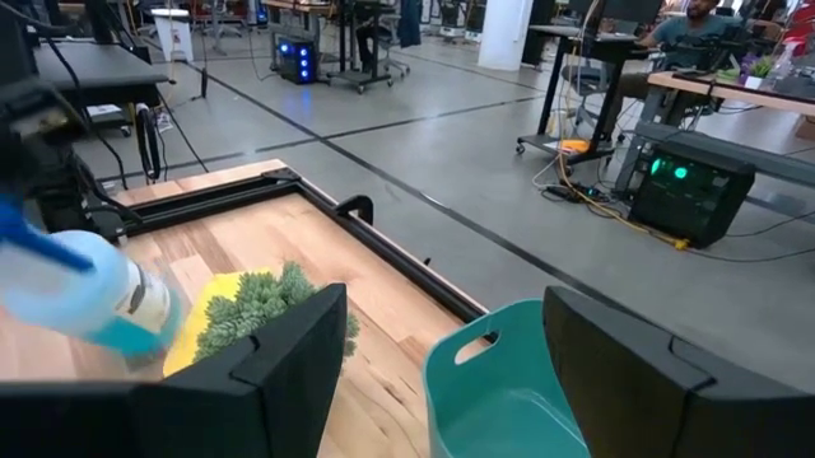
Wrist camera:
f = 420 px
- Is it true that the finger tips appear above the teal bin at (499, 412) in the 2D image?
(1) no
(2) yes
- 2
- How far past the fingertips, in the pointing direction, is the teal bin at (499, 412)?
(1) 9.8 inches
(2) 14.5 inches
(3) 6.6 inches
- 1
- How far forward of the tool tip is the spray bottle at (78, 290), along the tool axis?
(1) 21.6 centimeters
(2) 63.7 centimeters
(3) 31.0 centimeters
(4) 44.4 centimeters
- 1
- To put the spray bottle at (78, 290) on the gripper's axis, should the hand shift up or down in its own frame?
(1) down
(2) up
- 1
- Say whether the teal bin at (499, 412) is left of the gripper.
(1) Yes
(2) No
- 2
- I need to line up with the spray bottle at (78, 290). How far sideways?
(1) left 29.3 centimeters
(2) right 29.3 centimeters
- 1
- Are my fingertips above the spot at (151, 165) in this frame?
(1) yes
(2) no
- 2
